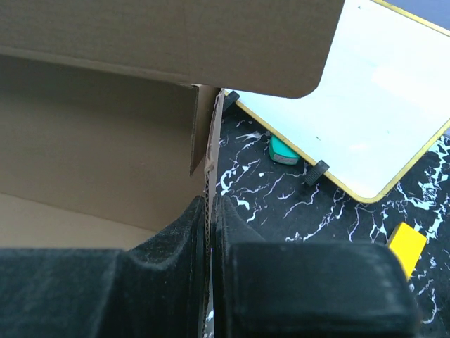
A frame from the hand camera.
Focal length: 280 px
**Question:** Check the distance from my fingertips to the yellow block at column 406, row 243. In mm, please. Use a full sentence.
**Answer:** The separation between the fingertips and the yellow block at column 406, row 243 measures 248 mm.

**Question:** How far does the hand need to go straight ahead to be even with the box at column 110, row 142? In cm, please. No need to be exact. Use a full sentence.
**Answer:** The axial distance from the jaws to the box at column 110, row 142 is 6 cm.

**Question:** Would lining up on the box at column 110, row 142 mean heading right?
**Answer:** no

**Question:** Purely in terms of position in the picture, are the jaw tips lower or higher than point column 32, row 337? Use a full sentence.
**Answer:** The jaw tips are higher in the picture.

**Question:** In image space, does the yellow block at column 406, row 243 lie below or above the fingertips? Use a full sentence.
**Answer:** In the photo, the yellow block at column 406, row 243 is below the fingertips.

